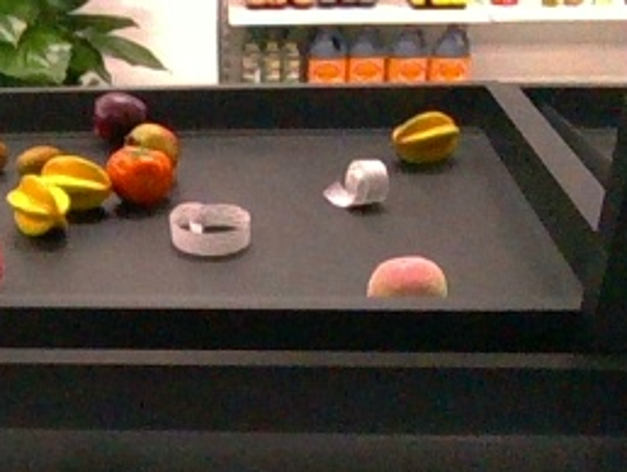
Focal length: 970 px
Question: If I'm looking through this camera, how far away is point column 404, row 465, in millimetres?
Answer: 803 millimetres

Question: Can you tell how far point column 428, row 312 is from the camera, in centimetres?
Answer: 91.6 centimetres

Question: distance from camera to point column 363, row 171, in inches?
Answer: 51.1 inches

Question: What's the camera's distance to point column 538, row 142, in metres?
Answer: 1.382 metres

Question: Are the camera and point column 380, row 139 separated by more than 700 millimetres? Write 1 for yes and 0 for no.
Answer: 1

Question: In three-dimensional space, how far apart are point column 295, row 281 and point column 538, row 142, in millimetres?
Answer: 458 millimetres

